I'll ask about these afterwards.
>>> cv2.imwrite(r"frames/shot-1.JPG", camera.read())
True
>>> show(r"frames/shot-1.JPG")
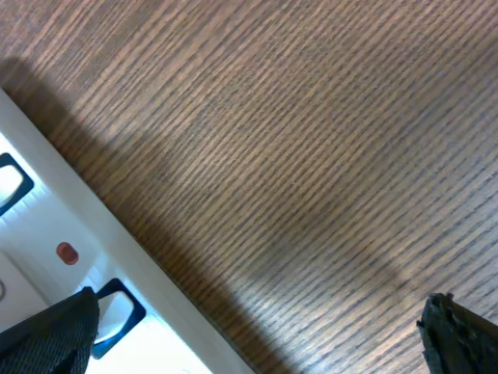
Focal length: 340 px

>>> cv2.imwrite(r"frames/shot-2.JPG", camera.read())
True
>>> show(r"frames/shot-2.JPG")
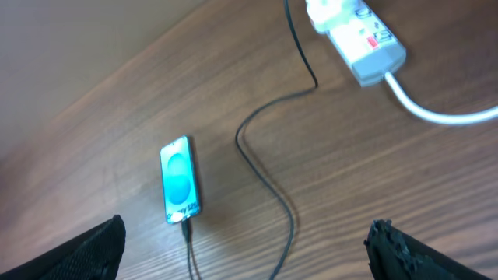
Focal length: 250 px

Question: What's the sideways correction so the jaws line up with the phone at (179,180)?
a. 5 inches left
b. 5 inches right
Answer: a

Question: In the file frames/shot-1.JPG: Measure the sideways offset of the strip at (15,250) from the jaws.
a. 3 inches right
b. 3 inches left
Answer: b

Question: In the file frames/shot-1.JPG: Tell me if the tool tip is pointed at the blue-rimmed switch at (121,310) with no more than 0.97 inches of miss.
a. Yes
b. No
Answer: b

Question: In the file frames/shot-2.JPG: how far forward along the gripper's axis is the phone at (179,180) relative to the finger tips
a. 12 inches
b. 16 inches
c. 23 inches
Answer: a

